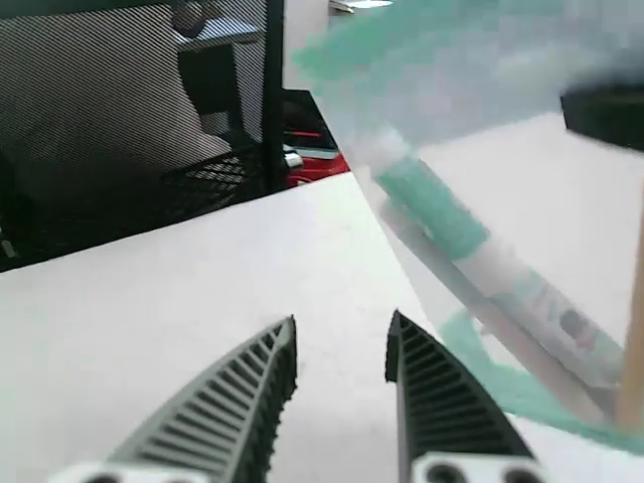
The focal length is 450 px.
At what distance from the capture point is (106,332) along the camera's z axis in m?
0.390

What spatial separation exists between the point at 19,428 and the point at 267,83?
1.804 ft

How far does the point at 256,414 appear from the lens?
9.3cm

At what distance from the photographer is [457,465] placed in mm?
75

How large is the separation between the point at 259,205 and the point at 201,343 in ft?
0.756

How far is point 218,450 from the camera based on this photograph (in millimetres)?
83

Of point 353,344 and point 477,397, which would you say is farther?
point 353,344

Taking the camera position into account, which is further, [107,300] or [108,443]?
[107,300]

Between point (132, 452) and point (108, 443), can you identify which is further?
point (108, 443)

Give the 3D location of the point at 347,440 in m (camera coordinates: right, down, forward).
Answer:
(0.015, 0.126, 0.288)

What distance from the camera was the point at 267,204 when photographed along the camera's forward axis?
55.9cm

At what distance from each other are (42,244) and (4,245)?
0.053m

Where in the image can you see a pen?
(484, 267)

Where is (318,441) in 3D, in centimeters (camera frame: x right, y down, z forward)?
(-0.3, 12.7, 29.0)

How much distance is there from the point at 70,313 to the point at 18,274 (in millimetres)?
111

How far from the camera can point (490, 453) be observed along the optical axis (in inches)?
3.20

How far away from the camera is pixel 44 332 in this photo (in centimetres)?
39.6

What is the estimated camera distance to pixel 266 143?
0.771 meters
